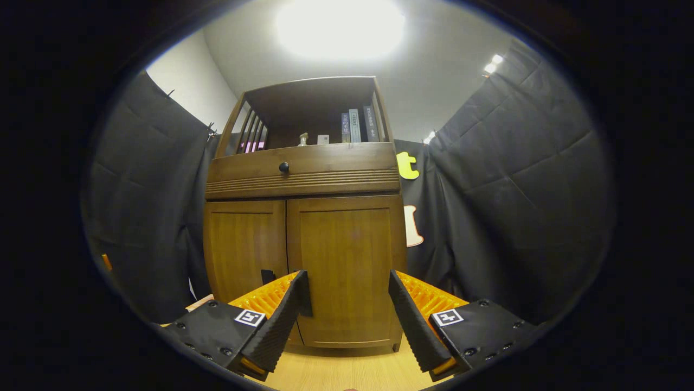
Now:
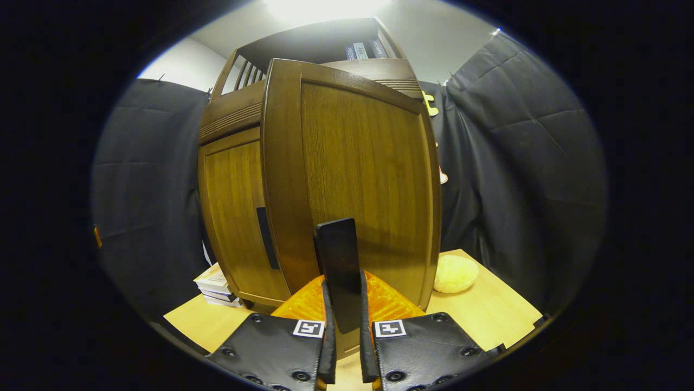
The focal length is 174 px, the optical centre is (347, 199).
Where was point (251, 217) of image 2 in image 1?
[253, 274]
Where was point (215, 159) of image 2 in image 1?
[221, 219]
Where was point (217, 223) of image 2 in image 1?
[218, 272]
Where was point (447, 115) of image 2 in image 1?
[426, 177]
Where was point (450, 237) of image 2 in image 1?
hidden
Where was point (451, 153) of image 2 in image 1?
[428, 215]
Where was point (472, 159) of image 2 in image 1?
[447, 218]
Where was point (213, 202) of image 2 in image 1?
[216, 254]
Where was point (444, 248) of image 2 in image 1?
hidden
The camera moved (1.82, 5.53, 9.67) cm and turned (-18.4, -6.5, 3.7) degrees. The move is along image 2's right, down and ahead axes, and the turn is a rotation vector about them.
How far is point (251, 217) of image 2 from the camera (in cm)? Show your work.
Same point in image 1: (253, 274)
Lens distortion: too large to triangulate
Depth by eye ≈ 31.6 cm
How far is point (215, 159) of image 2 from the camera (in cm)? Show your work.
Same point in image 1: (221, 219)
Lens distortion: too large to triangulate
Depth by eye ≈ 30.7 cm
